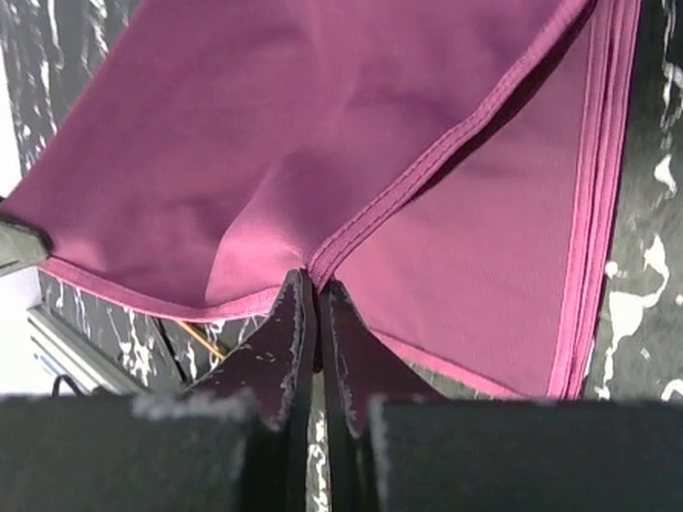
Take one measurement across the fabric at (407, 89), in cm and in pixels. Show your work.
True span ≈ 24.2 cm
Opposite edges: (117, 45), (621, 122)
Span in pixels = √((621 − 117)² + (122 − 45)²) = 510 px
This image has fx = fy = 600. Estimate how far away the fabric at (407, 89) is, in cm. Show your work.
Depth = focal length × true span / span in pixels = 600 × 24.2 / 510 = 28.5 cm
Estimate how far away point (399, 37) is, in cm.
28.6
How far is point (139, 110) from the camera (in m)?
0.291
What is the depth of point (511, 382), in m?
0.297
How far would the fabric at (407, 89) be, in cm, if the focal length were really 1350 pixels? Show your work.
Depth = focal length × true span / span in pixels = 1350 × 24.2 / 510 = 64.1 cm
